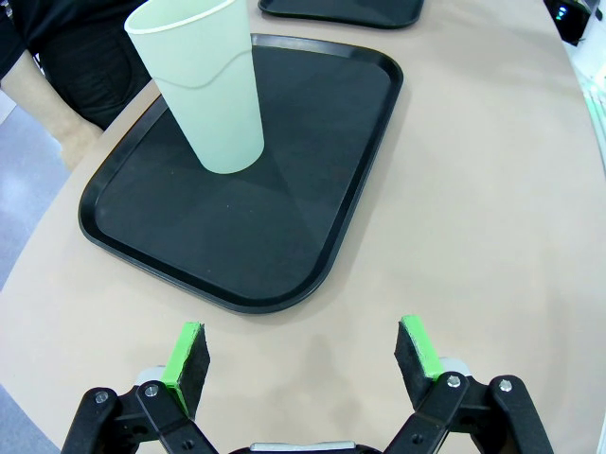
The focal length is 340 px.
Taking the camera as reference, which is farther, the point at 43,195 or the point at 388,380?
the point at 43,195

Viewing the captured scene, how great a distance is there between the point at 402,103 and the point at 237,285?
257mm

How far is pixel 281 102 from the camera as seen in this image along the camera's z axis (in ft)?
1.166

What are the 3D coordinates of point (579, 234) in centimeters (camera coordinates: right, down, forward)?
(26.8, 0.1, 25.4)

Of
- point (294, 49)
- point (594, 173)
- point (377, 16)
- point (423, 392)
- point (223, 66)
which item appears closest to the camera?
point (423, 392)

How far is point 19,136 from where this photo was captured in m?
1.908

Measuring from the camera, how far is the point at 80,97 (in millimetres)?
455

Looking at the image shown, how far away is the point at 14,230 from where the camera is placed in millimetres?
1479

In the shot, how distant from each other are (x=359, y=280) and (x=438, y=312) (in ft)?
0.215

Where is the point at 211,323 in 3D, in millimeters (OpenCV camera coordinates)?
(-68, 69, 249)

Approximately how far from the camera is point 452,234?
0.267 meters

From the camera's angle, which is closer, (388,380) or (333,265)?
(388,380)

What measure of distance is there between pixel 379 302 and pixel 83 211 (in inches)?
11.53

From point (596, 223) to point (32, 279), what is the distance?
1.927ft

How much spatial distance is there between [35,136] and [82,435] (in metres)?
2.684

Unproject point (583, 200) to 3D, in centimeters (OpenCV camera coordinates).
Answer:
(29.4, -3.3, 27.0)

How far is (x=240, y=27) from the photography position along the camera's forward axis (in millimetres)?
200

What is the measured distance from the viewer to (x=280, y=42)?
411mm

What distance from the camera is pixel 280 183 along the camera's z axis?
0.991 ft

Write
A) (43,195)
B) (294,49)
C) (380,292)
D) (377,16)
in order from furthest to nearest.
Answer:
(43,195) > (377,16) > (294,49) > (380,292)

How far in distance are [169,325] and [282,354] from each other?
0.092 metres

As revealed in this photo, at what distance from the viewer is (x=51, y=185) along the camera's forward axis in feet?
5.227

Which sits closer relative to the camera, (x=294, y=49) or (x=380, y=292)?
(x=380, y=292)
